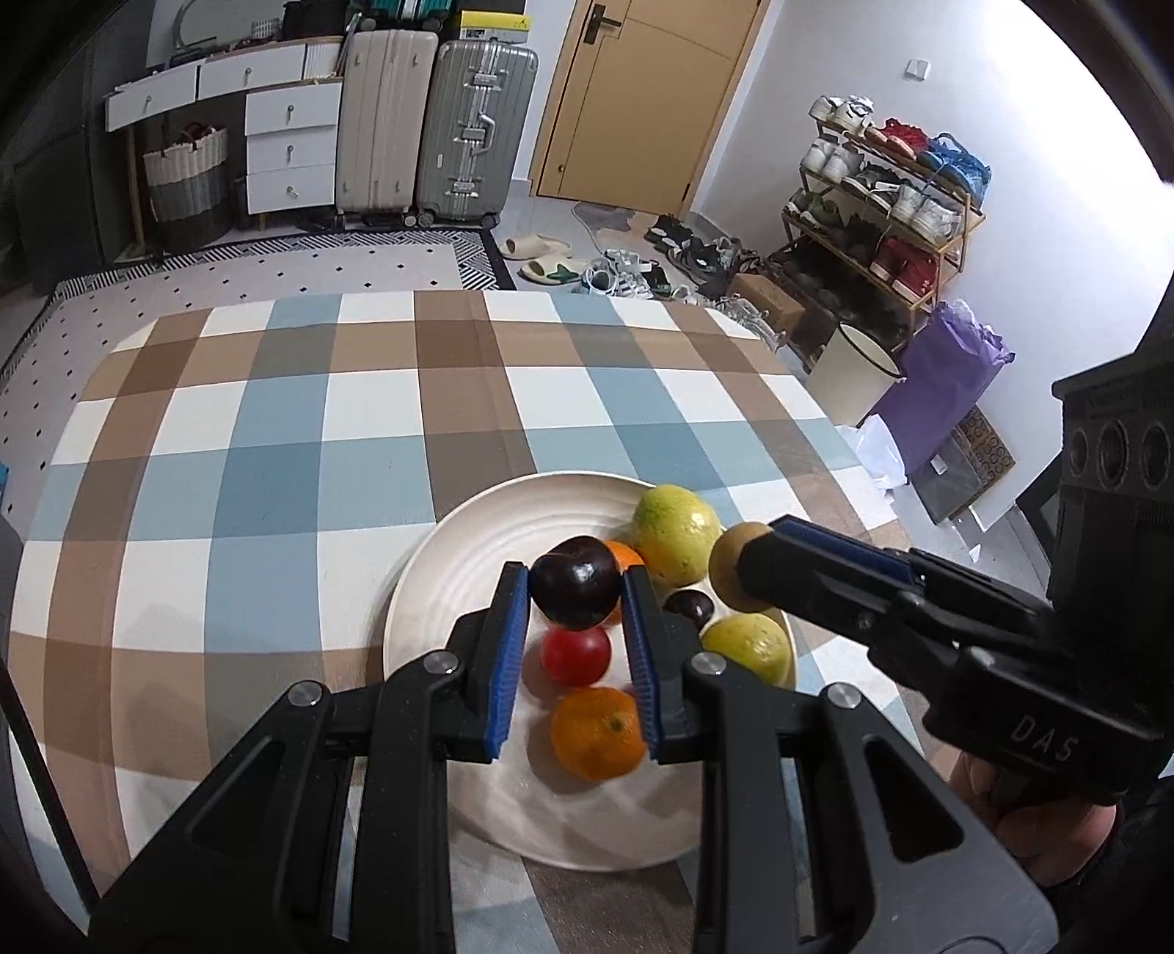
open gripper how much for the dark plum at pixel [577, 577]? About 2.5 centimetres.
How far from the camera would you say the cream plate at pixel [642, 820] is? About 14.9 centimetres.
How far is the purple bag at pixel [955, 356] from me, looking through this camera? About 90.6 centimetres.
